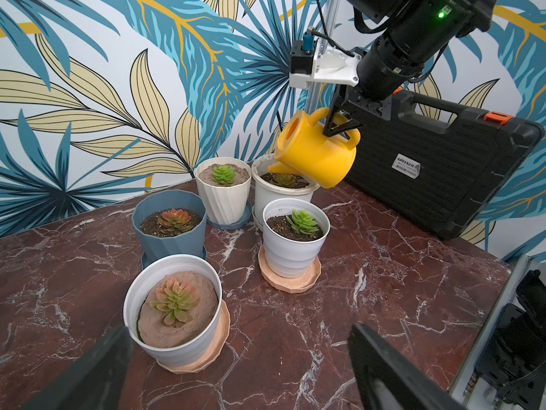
Say whether the ribbed cream pot at (223,198) is left of the gripper. Answer yes or no. Yes
I need the approach-axis distance from the fingertips to the ribbed cream pot at (223,198). (Unit: cm) Leave out the unit. 40.8
